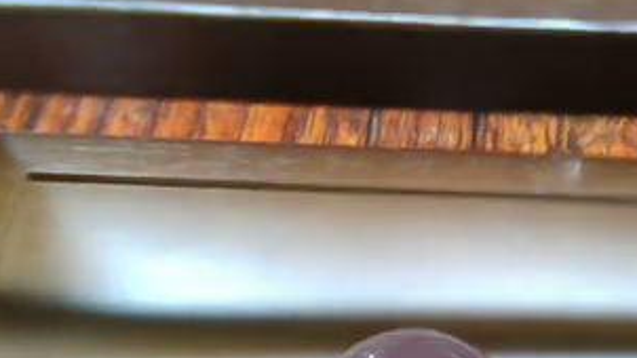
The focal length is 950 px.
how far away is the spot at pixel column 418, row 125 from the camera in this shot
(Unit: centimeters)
roughly 42.4 cm
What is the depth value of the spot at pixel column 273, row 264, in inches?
roughly 14.4 in
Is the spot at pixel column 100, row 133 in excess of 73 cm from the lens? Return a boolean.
false
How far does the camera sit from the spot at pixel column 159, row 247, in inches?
roughly 14.7 in
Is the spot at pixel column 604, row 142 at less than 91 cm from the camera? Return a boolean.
true
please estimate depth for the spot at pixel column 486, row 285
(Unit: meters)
roughly 0.352 m
